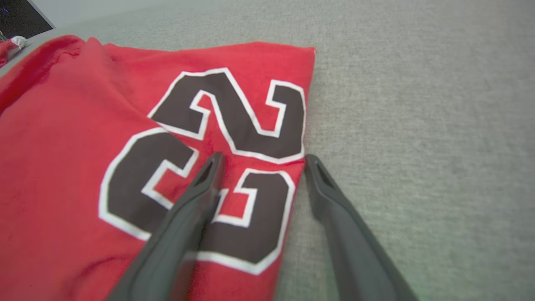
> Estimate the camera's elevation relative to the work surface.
approximately 9.1 centimetres
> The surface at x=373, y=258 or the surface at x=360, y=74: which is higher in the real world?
the surface at x=373, y=258
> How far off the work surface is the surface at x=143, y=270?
approximately 3.3 centimetres
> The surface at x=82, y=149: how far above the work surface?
approximately 2.4 centimetres
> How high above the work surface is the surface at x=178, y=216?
approximately 2.5 centimetres
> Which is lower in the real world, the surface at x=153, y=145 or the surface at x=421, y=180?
the surface at x=421, y=180
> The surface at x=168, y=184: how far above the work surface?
approximately 1.8 centimetres
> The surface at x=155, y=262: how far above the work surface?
approximately 3.1 centimetres
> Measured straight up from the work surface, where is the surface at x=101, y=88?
approximately 2.9 centimetres
